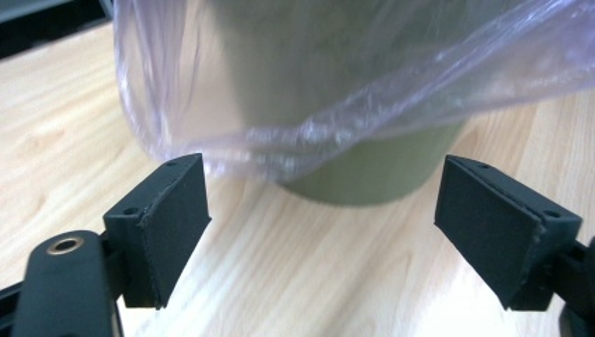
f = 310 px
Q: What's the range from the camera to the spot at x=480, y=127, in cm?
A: 27.4
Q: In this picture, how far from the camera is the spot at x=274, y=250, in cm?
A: 19.0
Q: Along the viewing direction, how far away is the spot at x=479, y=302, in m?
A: 0.170
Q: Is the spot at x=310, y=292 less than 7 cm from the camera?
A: no
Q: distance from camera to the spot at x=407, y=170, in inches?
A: 7.5
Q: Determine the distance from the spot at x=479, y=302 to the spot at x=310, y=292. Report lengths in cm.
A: 9.5
